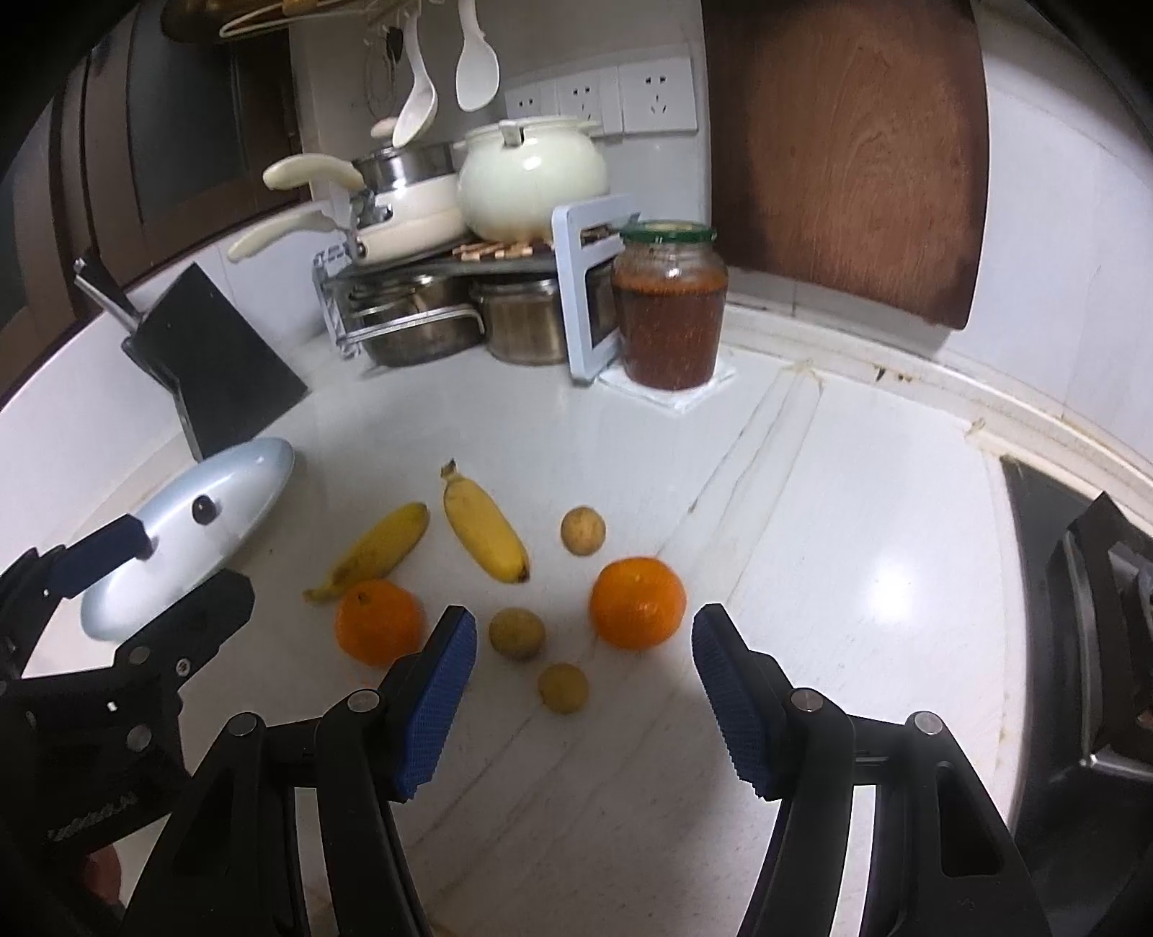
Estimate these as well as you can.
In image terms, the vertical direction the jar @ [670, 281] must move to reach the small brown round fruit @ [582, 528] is down.
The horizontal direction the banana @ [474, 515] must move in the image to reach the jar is right.
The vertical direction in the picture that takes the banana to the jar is up.
